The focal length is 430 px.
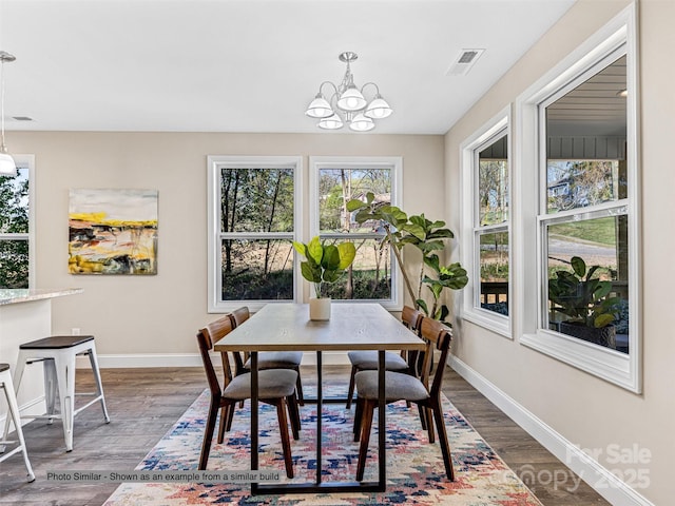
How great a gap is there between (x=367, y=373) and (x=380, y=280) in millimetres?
2478

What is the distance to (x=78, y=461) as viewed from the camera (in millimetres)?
2535

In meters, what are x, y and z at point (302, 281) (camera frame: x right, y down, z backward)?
(-0.40, 0.33, -4.82)

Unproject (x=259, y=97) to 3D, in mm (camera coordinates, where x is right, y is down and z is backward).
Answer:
(-667, -1339, -3701)

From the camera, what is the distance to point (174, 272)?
4.70 m

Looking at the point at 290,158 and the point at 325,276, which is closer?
the point at 325,276

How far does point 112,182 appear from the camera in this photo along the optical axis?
4.67 metres

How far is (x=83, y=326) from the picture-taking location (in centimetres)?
465

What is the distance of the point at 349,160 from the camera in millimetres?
4797

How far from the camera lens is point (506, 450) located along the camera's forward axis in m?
2.62

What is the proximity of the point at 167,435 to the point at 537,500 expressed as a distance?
2.25 m

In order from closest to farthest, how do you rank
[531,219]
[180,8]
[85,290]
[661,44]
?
[661,44]
[180,8]
[531,219]
[85,290]

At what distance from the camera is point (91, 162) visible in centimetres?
467

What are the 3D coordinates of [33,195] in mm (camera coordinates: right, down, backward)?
(-3267, -617, -4617)

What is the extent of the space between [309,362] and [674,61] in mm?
4026

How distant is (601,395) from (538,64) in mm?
2026

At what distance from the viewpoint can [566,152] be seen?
8.84 feet

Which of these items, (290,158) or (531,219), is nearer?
(531,219)

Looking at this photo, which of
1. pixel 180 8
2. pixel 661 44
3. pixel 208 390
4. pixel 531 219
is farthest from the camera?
pixel 208 390

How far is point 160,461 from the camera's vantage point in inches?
98.9

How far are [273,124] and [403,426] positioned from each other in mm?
3148

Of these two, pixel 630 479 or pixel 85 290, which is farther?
pixel 85 290

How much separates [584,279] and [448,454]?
1.26 m
